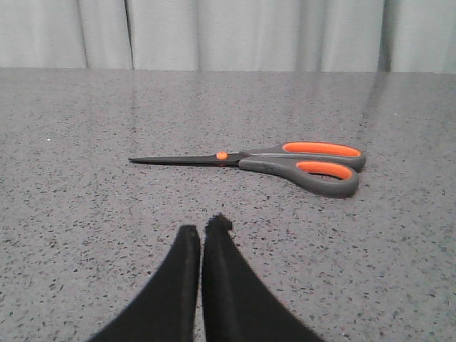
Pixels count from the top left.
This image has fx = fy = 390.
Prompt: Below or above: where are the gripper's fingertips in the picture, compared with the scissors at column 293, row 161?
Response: The gripper's fingertips appear below the scissors at column 293, row 161 in the picture.

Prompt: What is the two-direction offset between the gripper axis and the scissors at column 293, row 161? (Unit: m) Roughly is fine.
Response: You'd move 0.08 meters right and 0.06 meters down.

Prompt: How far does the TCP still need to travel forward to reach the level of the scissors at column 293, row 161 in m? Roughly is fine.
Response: 0.20 meters ahead.

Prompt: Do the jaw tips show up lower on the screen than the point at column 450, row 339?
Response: No.

